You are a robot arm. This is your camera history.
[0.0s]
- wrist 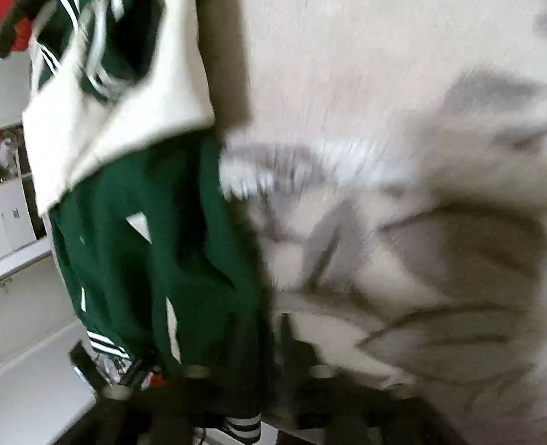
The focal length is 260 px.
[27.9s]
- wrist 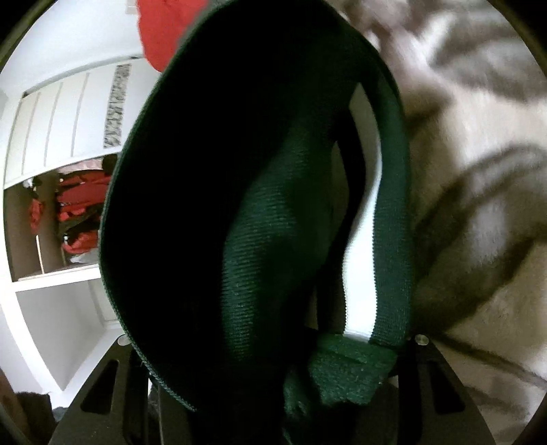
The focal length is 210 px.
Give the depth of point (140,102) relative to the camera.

119.4 cm

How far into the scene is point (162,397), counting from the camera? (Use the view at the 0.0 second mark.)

5.7 cm

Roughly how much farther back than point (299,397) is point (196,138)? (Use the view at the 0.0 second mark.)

7.8 cm

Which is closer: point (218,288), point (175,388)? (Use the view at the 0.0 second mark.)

Point (175,388)

